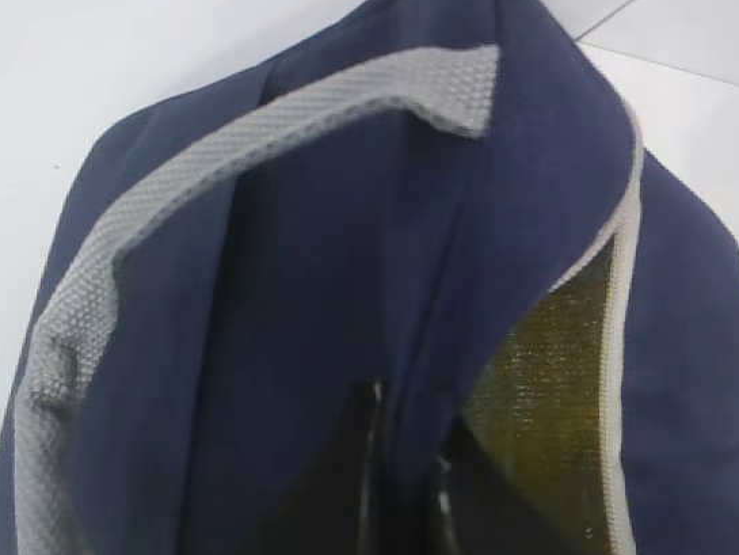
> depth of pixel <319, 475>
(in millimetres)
Somewhere near 87 mm.
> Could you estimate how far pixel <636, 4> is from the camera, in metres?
That's 0.464 m.
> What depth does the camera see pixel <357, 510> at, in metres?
0.078 m from the camera.
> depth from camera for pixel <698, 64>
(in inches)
Pixel <698, 64> sits about 21.4 in away.
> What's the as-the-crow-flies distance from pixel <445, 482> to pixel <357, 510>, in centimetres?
Best guess: 1.3 cm.
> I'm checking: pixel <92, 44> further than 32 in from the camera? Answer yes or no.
No
